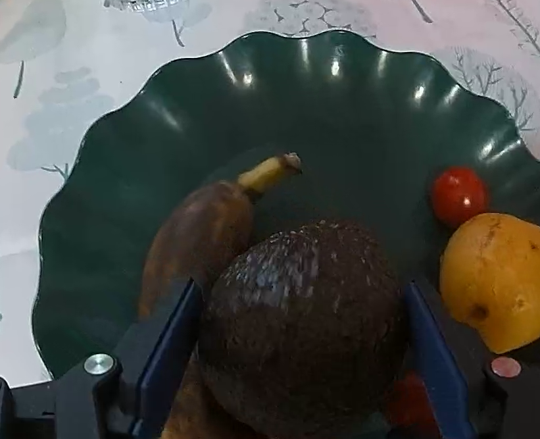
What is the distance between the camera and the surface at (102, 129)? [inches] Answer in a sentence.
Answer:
The surface at (102, 129) sits 6.8 inches from the camera.
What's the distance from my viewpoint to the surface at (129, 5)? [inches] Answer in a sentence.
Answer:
Looking through the camera, the surface at (129, 5) is about 9.4 inches away.
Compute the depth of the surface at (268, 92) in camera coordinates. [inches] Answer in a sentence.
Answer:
The distance between the lens and the surface at (268, 92) is 7.7 inches.
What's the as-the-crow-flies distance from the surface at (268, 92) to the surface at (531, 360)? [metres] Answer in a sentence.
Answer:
The 3D distance between the surface at (268, 92) and the surface at (531, 360) comes to 0.180 metres.
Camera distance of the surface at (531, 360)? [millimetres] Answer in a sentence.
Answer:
The camera is separated from the surface at (531, 360) by 146 millimetres.
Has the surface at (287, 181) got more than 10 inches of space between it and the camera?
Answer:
Nope
